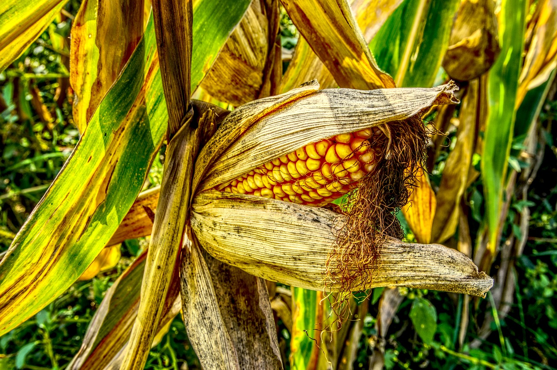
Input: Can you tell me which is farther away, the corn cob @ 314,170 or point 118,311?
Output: point 118,311
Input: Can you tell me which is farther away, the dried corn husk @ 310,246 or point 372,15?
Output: point 372,15
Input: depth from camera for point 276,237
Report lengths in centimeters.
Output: 35.2
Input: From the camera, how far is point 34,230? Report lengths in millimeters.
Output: 369
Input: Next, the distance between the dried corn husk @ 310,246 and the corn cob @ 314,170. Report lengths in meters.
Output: 0.055
